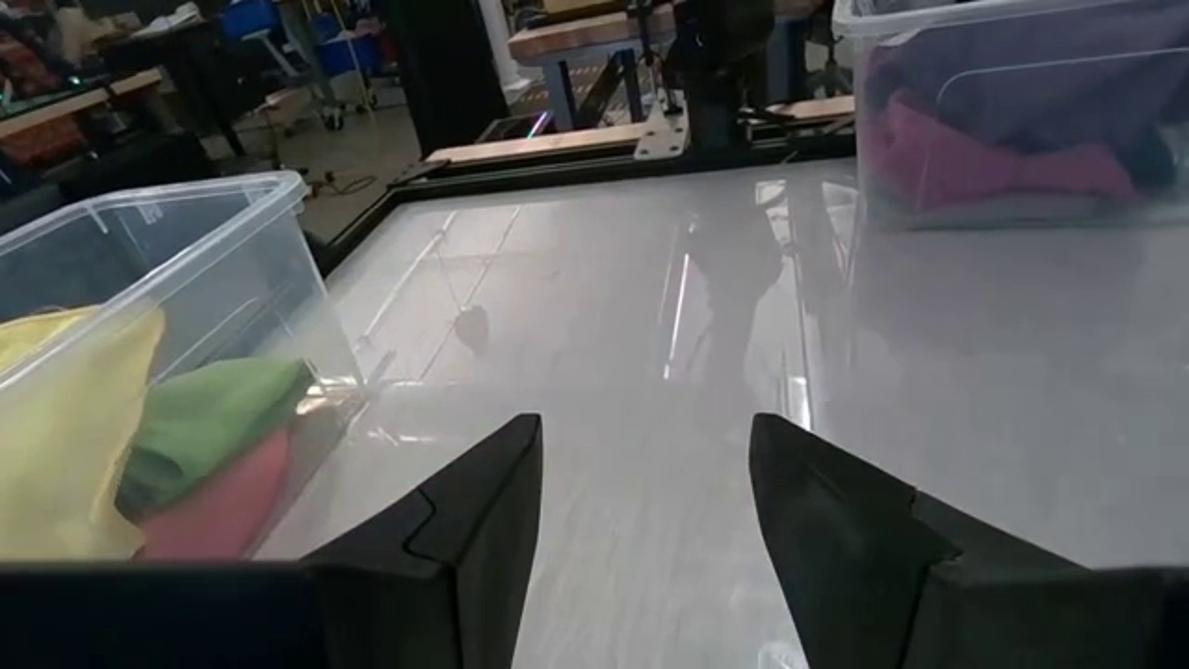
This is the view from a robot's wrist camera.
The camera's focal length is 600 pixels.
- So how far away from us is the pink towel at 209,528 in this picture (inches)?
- Approx. 11.4 inches.
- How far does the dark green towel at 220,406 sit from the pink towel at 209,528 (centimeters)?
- Approx. 5.9 centimeters.
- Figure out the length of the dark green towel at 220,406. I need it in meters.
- Approx. 0.091 meters.
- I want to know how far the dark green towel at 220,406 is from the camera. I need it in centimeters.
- Approx. 29.8 centimeters.
